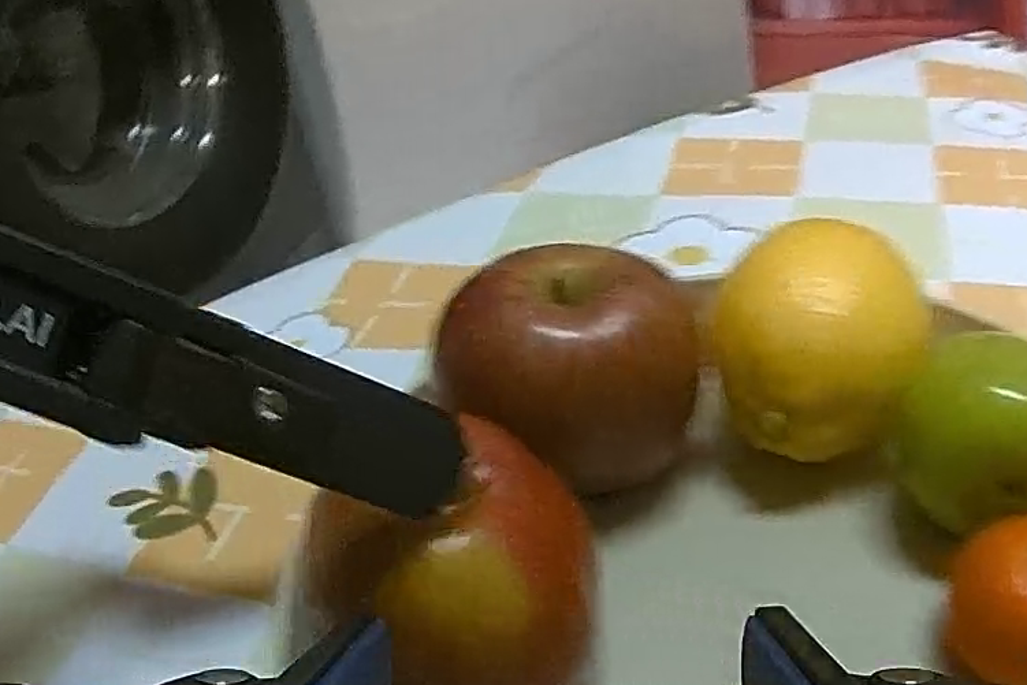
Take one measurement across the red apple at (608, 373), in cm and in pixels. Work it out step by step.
Physical size ≈ 6.3 cm
Edges: (468, 279), (688, 427)
Size in pixels = √((688 - 468)² + (427 - 279)²) = 265 px
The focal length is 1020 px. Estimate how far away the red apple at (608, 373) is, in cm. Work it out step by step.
Distance from the camera = focal length × physical size / size in pixels = 1020 × 6.3 / 265 = 24.2 cm
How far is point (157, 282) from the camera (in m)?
1.00
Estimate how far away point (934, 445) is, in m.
0.21
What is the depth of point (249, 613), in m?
0.25
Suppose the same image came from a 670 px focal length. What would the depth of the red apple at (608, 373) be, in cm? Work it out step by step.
Distance from the camera = focal length × physical size / size in pixels = 670 × 6.3 / 265 = 15.9 cm
